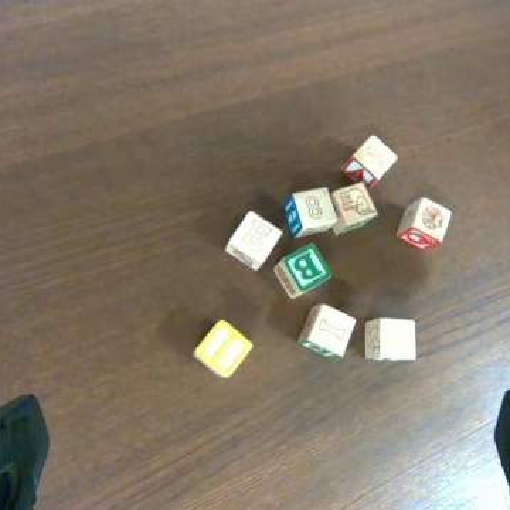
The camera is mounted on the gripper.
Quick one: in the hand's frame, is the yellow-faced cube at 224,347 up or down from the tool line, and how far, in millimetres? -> down 127 millimetres
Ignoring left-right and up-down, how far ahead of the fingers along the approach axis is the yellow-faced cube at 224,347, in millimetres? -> 190 millimetres
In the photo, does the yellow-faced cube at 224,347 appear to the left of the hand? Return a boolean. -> true
